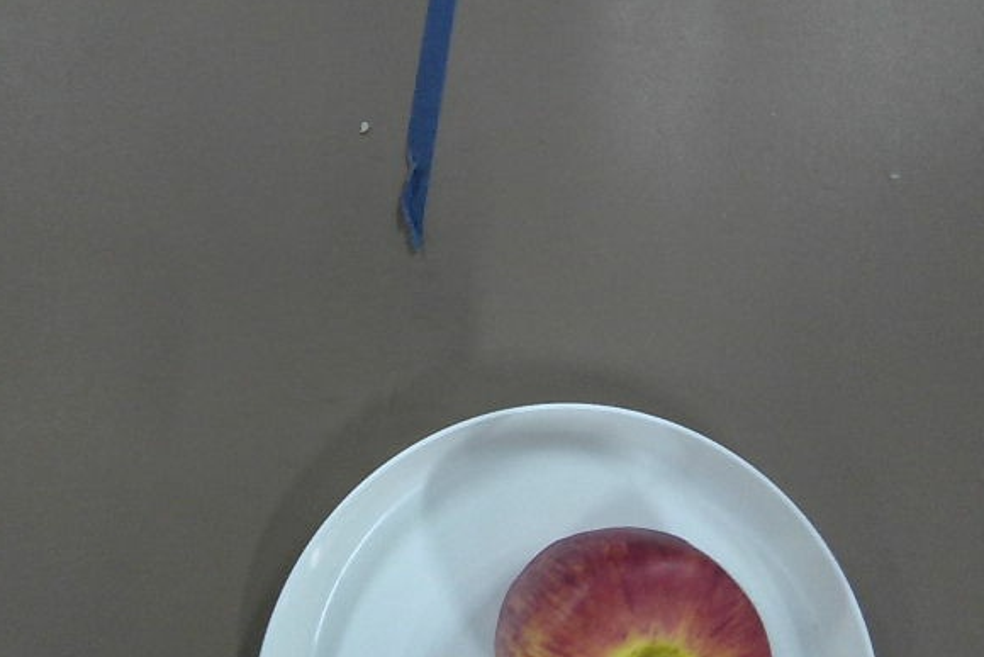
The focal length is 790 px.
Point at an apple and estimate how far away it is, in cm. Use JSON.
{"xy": [628, 639], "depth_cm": 19.1}
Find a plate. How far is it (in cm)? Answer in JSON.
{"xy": [375, 651], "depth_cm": 24.6}
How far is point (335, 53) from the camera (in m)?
0.276
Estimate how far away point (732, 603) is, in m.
0.194
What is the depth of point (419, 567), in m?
0.249
